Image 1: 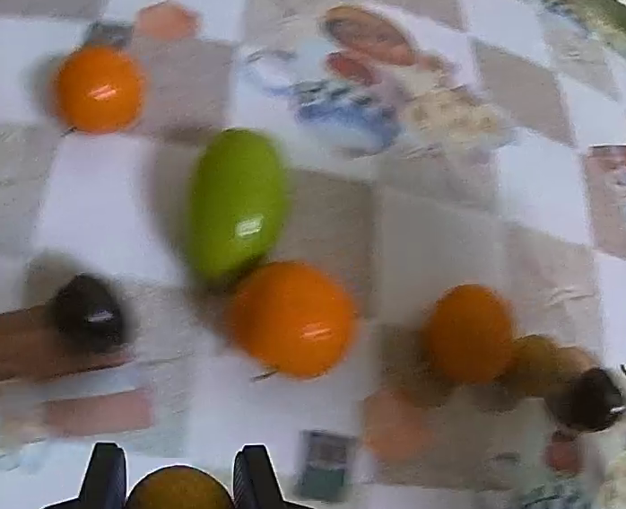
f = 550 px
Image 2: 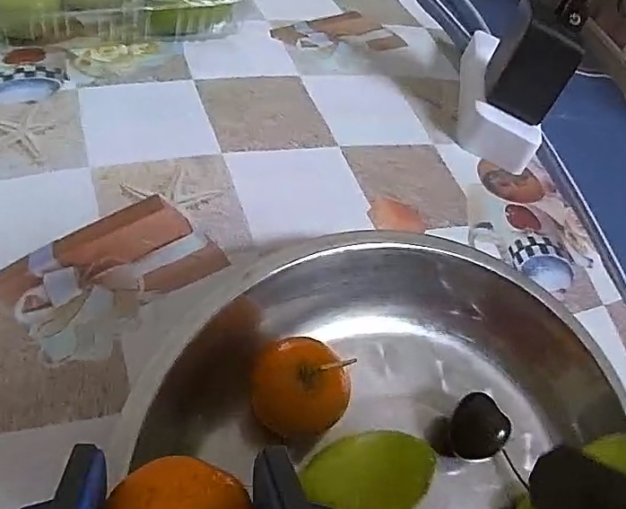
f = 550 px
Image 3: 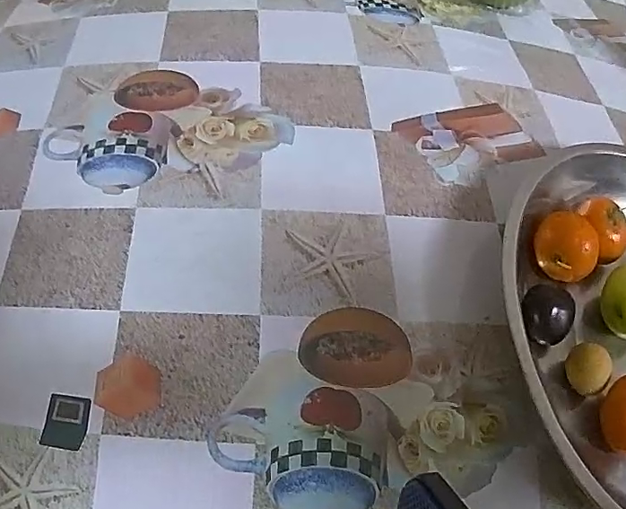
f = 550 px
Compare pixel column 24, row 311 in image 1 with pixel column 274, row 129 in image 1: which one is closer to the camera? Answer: Pixel column 24, row 311 in image 1.
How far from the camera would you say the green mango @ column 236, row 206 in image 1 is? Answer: About 0.180 m.
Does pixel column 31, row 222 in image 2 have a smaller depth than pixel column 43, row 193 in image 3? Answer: Yes.
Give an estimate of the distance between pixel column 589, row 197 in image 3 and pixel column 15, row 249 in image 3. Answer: About 0.336 m.
